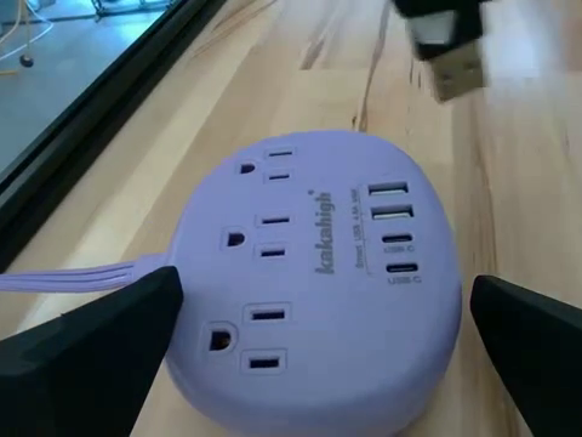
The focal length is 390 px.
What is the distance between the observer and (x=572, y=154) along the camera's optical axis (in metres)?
0.17

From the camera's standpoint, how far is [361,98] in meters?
0.22

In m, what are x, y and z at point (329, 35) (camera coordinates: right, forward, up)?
(0.027, 0.281, 0.130)

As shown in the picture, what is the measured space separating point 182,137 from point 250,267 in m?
0.13

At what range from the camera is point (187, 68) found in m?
0.28

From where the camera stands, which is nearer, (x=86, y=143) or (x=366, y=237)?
(x=366, y=237)

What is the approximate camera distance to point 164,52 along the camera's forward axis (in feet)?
0.95

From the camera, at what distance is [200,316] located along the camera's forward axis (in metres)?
0.11

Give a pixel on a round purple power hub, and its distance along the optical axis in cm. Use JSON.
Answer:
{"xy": [313, 267], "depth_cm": 11.9}

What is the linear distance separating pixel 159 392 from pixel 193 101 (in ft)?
0.59

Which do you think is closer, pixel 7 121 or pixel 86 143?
pixel 86 143

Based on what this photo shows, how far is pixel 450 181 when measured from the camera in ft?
0.56

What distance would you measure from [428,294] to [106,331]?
0.08 m

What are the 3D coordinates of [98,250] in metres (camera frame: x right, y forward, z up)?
(-0.088, 0.179, -0.015)

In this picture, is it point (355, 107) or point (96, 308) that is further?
point (355, 107)

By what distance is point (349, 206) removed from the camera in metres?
0.13

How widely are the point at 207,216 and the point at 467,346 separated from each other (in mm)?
94

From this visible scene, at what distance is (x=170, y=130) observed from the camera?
233 millimetres
